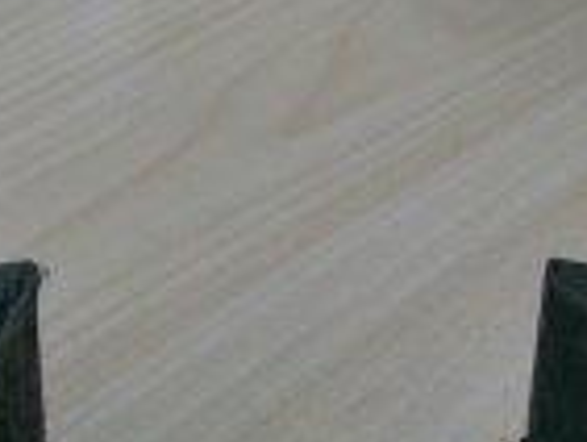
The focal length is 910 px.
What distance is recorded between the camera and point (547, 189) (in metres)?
0.19

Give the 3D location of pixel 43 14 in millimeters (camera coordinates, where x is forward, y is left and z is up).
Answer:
(249, 70, 57)

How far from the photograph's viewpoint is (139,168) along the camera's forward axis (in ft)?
0.64

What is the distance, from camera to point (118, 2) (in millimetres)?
252

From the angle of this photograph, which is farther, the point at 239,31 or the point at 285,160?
the point at 239,31

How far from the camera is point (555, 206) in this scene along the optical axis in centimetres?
18.2

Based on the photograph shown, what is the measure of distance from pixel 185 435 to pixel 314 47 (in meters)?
0.12

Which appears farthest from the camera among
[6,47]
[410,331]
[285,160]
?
[6,47]

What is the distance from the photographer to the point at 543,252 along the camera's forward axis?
0.567 ft

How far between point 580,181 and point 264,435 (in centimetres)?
8.7

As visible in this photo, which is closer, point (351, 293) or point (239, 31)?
point (351, 293)

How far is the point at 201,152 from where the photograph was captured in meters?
0.20

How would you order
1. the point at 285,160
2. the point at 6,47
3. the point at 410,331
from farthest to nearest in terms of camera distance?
the point at 6,47 > the point at 285,160 > the point at 410,331

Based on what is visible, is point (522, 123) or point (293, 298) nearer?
point (293, 298)

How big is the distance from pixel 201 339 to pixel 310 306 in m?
0.02

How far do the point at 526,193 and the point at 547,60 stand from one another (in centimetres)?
4.9

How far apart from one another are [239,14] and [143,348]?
0.380 feet

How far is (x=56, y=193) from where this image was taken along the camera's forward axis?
7.49 inches

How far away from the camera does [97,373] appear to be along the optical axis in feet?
0.51

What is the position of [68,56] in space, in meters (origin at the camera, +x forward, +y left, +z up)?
(0.232, 0.059, 0.043)

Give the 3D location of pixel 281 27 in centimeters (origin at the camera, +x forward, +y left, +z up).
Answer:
(23.8, 0.4, 5.0)

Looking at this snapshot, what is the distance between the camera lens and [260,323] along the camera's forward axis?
16.1 cm

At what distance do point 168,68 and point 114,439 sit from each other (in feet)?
0.36
